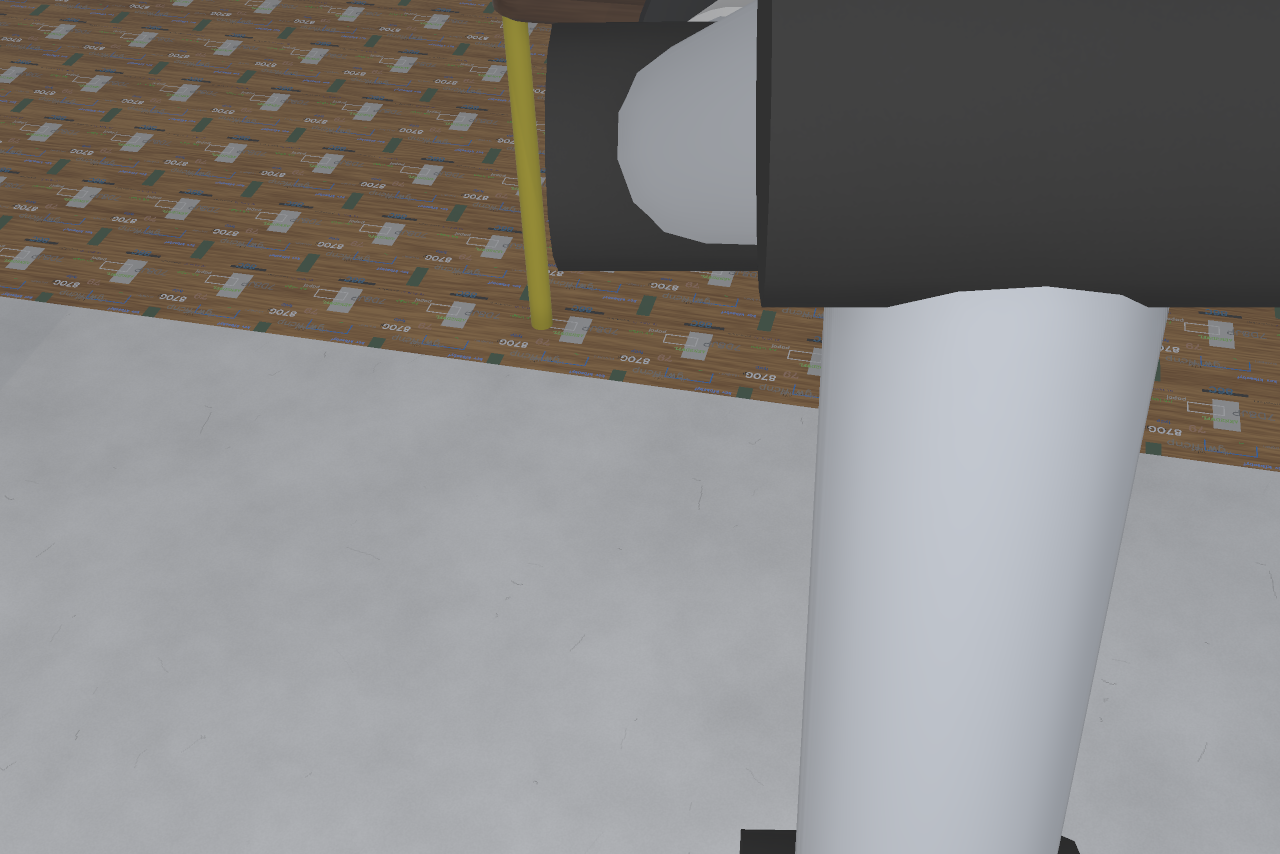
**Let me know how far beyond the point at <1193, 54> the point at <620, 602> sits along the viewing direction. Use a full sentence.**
Relative to the point at <1193, 54>, the point at <620, 602> is further back by 40.7 cm.

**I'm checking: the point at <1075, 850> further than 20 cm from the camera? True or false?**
True

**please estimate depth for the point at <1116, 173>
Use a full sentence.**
Measured from the camera, the point at <1116, 173> is 19.6 cm away.

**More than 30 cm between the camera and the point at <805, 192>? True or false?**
False

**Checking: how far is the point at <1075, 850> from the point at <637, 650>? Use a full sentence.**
The estimated distance from the point at <637, 650> to the point at <1075, 850> is 25.2 cm.

